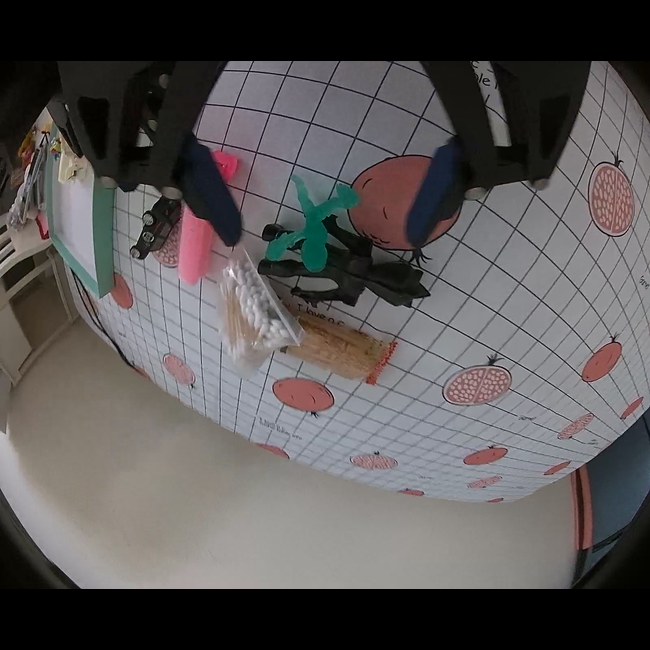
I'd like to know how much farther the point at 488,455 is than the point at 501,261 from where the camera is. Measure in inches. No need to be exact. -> 5
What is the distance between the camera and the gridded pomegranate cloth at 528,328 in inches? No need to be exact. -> 6
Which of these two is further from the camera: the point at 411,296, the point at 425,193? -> point at 411,296
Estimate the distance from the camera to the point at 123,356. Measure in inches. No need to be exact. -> 14
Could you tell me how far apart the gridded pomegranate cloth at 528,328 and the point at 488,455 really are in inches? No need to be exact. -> 10
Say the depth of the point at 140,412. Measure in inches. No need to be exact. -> 15
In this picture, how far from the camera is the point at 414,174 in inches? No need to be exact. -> 5
